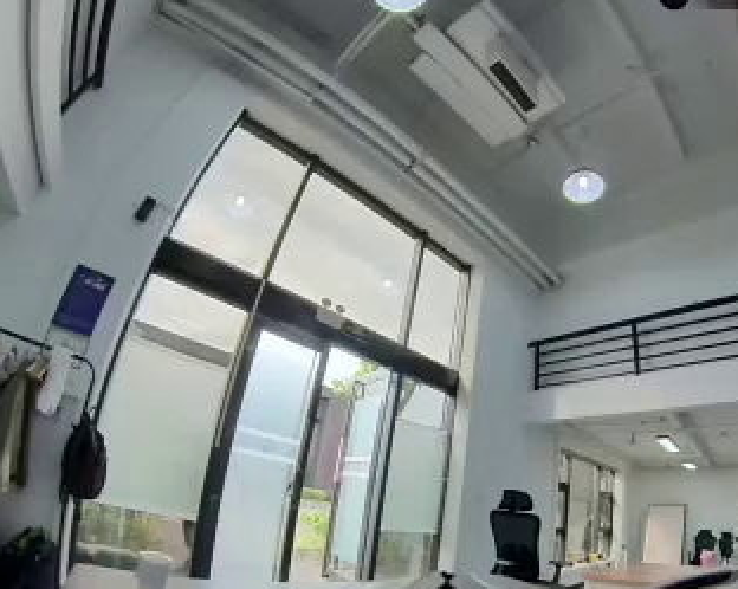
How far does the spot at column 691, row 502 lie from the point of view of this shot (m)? 4.21 m.
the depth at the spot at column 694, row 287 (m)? 3.29 m.
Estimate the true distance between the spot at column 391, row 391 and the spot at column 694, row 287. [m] 3.82 m.
